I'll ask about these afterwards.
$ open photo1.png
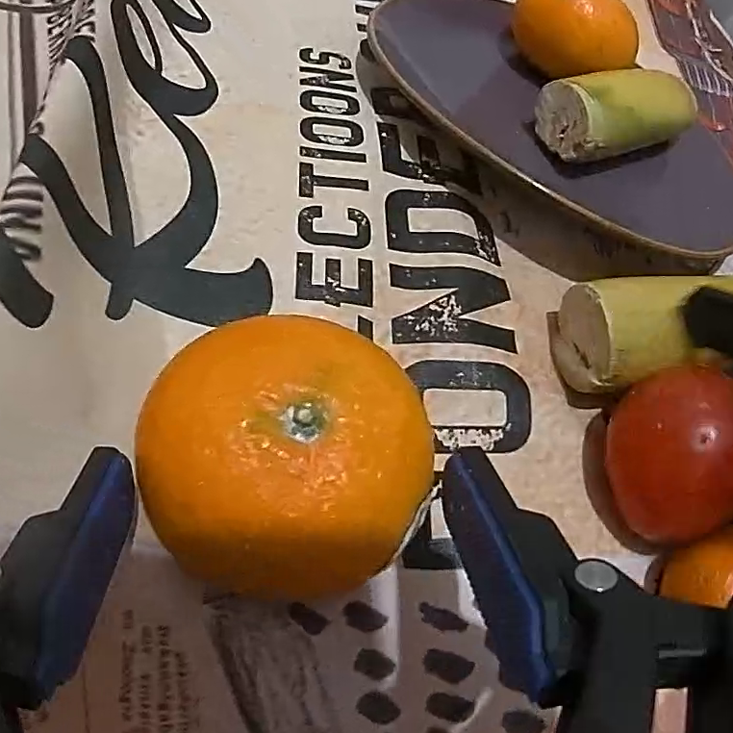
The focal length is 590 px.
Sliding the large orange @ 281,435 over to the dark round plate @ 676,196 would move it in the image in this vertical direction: up.
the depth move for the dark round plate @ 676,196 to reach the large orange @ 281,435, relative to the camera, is closer
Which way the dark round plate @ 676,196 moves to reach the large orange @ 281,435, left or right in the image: left.
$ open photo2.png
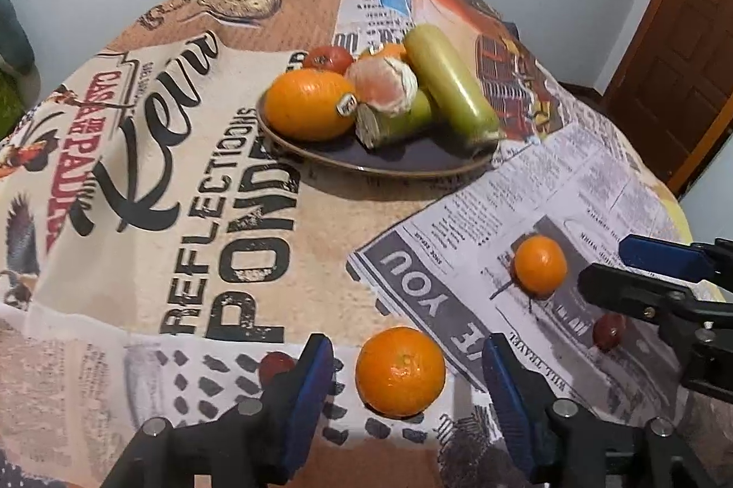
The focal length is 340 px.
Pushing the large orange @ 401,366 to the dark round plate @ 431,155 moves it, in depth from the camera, farther
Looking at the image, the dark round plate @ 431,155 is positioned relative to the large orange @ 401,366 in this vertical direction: up.
